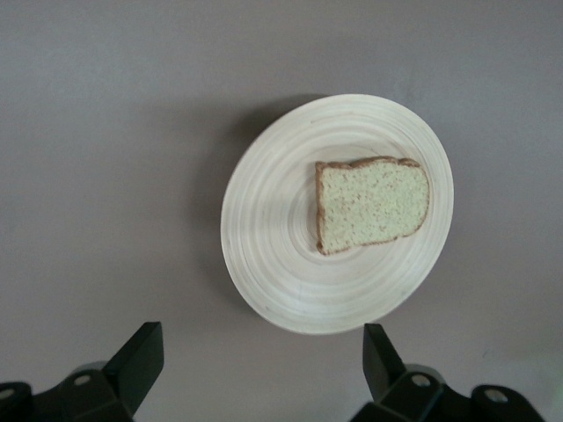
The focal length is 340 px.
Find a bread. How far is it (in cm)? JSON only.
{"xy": [372, 200], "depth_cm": 42.2}
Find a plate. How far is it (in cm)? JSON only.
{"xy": [308, 292], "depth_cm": 45.1}
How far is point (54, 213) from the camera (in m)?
0.353
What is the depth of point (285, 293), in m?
0.437
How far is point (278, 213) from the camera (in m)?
0.412
